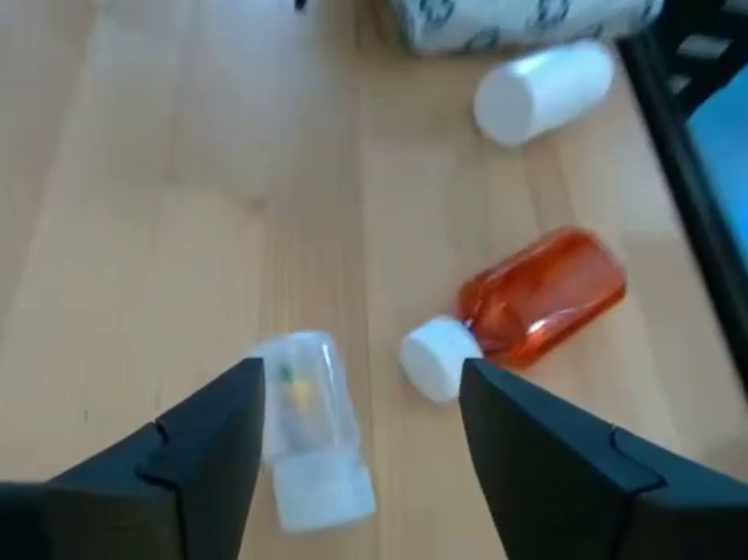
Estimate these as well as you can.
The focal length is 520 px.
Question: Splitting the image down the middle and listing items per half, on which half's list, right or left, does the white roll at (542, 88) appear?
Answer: right

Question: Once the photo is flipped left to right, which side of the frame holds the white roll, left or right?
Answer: left

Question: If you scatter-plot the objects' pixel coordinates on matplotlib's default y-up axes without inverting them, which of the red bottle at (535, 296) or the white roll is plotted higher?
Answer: the red bottle

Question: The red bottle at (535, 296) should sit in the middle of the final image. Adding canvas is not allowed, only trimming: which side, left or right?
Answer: left

